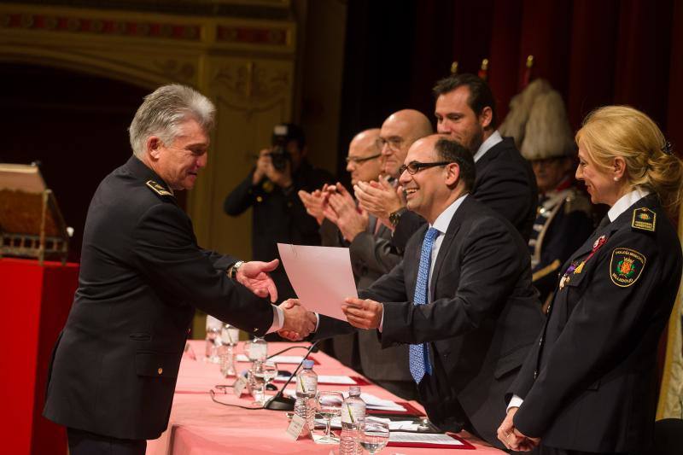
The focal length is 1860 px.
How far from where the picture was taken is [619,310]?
4.03 metres

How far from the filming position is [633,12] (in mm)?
8015

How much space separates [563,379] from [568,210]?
4217mm

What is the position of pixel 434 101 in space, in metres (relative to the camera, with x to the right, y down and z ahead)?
(0.61, -0.84, 12.33)

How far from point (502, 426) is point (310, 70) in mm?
11138

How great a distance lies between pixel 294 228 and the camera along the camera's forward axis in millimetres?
10390

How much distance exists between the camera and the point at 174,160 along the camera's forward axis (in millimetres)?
4590

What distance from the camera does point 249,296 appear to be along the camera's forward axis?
474 centimetres

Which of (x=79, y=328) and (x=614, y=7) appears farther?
(x=614, y=7)

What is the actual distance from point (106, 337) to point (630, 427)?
1210mm

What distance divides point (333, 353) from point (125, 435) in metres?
4.64

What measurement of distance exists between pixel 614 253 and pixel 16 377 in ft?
12.0

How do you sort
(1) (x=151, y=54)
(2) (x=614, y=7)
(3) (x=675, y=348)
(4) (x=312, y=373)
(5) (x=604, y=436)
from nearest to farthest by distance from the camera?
(5) (x=604, y=436), (4) (x=312, y=373), (3) (x=675, y=348), (2) (x=614, y=7), (1) (x=151, y=54)

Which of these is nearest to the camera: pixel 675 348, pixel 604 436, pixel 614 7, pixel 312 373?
pixel 604 436

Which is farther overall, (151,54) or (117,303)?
(151,54)

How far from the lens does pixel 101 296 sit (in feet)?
14.3

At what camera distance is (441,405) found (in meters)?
4.99

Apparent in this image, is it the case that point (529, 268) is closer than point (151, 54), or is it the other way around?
point (529, 268)

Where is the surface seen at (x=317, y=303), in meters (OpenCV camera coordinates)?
(-0.07, 0.21, 5.02)

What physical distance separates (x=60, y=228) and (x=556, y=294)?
11.2ft

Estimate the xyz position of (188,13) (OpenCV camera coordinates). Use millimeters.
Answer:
(-1164, -1628, 14116)

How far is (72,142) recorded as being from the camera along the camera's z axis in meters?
16.6

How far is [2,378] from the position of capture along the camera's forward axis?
7.20 m
